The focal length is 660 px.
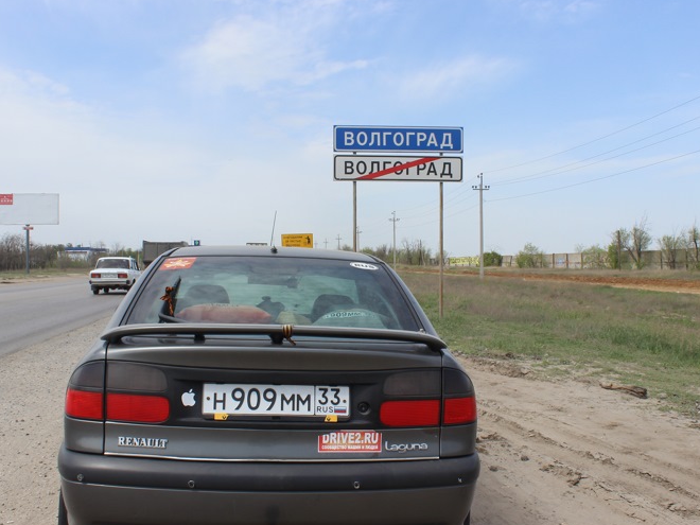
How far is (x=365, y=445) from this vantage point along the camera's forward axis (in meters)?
2.56

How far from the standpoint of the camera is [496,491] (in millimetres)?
4076

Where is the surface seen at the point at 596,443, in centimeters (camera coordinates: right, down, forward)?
(191, 141, 509)

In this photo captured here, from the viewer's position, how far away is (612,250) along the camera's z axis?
6182 cm

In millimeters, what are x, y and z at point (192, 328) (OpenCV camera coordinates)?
(-616, 258, 2578)

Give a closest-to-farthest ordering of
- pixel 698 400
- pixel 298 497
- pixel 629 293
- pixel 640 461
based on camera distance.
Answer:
pixel 298 497 < pixel 640 461 < pixel 698 400 < pixel 629 293

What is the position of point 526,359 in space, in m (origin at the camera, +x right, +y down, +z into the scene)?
(2.52, 1.38, 9.36)

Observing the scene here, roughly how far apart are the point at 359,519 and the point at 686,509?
7.78 feet

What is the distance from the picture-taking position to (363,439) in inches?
101

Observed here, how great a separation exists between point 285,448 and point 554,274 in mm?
56631

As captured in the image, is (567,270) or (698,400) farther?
(567,270)

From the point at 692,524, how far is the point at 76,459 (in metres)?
3.17

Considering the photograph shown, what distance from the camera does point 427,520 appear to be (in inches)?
100

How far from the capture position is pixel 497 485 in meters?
4.19

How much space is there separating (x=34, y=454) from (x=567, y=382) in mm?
5575

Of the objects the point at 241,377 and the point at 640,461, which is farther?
the point at 640,461

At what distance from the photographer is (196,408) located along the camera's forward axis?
250cm

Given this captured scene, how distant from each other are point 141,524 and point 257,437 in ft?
1.70

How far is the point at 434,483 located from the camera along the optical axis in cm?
254

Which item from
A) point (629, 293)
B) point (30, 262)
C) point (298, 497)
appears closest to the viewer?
point (298, 497)

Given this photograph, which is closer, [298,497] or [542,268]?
[298,497]

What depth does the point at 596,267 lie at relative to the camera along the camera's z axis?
6731 cm

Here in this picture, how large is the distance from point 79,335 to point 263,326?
421 inches
